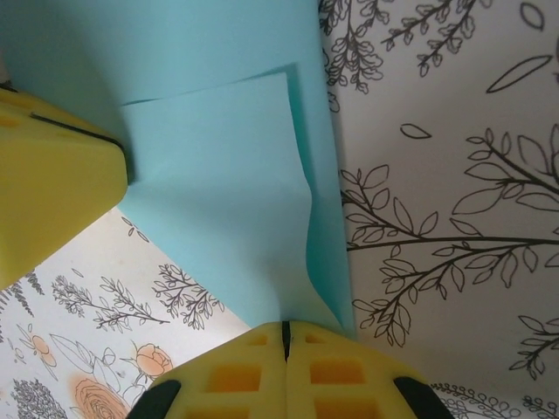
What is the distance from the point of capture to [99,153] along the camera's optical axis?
83 mm

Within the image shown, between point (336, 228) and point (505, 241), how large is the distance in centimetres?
3.3

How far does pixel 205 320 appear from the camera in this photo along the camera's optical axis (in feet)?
0.348

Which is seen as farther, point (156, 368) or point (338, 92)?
point (156, 368)

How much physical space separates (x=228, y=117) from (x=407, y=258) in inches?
2.01

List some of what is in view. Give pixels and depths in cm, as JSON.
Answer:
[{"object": "paper", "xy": [218, 175], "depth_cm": 8.5}]

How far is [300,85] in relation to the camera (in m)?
0.070

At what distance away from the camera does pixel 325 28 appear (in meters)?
0.065

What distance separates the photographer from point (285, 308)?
0.298 ft

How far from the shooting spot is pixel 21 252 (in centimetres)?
7.1

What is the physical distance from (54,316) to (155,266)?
72 millimetres

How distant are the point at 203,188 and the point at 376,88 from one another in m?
0.048

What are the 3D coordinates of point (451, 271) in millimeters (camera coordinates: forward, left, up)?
(71, -35, -13)

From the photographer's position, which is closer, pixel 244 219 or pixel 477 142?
pixel 477 142

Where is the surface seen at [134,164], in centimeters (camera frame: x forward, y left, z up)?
(9.5, 4.1, 1.2)

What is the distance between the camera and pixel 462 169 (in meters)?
0.064

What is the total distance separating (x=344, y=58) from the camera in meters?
0.066
